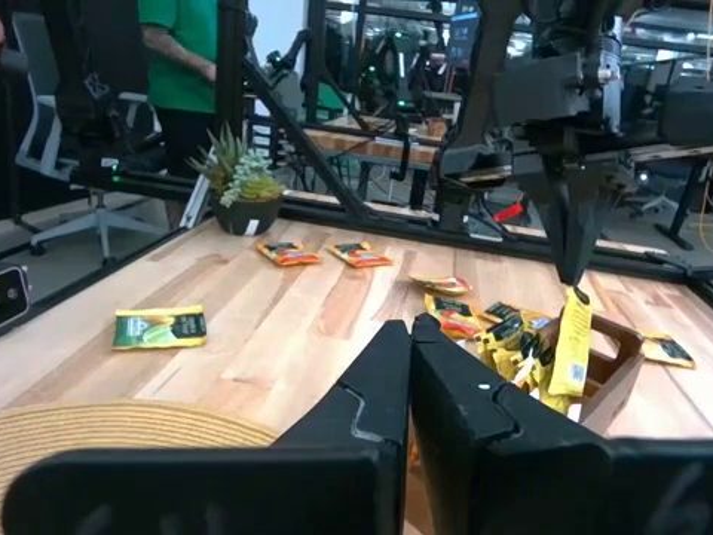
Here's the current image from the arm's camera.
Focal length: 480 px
From the camera's point of view, is the point at [83, 335] more than 20 cm away? True or false?
=> true
What's the camera's distance to the point at [282, 280]? In cm, please.
=> 57 cm
Measure the straight-line distance from the point at [83, 335] to the point at [282, 280]. In cm, please.
=> 21 cm
Estimate the camera's range to the point at [274, 382]. In cm, please.
=> 39 cm
What's the spatial distance between the point at [314, 248] and the point at [43, 141]? In cm, please.
=> 217 cm
depth of the point at [43, 141]
In cm, please.
=> 225 cm
